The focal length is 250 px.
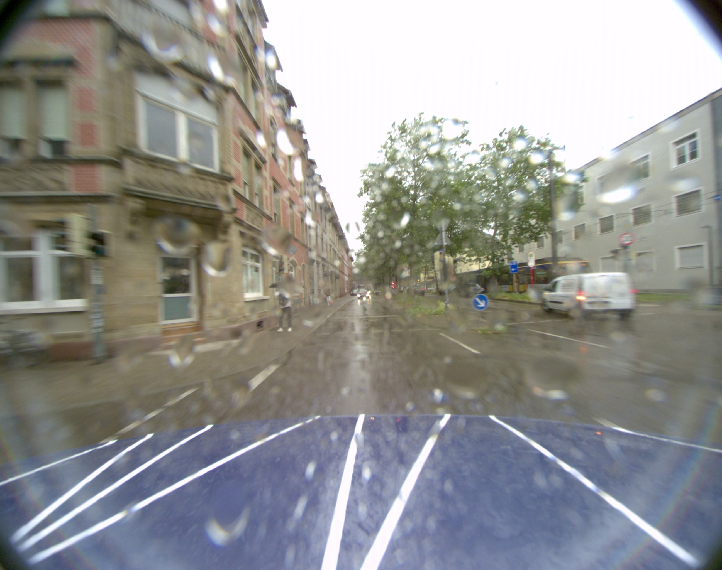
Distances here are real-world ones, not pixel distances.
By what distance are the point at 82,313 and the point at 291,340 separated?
511cm

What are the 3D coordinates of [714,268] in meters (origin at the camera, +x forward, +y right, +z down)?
(16.73, 23.26, -1.30)

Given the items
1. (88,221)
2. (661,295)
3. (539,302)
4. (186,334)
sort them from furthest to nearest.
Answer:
(661,295) > (539,302) > (186,334) > (88,221)

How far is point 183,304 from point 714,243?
30195 millimetres

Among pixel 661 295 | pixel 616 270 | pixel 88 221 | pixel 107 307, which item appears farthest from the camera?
pixel 616 270

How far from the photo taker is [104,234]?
19.3 feet

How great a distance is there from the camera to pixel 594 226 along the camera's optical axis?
83.4ft

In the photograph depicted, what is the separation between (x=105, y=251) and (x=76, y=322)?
1.90 metres

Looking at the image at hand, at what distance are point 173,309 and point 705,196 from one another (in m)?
31.0

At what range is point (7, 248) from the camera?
6229mm

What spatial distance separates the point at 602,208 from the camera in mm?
24432

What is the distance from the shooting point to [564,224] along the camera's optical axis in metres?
29.2

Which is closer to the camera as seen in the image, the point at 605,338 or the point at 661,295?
the point at 605,338

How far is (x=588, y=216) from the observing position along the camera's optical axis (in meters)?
26.0

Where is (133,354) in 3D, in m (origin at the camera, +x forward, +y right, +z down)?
(6.11, -5.53, 1.62)

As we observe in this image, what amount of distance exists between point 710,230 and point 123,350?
102 feet

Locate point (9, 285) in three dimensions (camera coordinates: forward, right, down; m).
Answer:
(6.25, -8.70, -0.05)

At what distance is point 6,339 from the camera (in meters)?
5.33

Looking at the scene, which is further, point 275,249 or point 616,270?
point 616,270

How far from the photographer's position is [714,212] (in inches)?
658

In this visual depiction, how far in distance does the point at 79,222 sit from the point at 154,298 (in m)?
2.24

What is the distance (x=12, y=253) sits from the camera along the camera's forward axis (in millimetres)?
6337
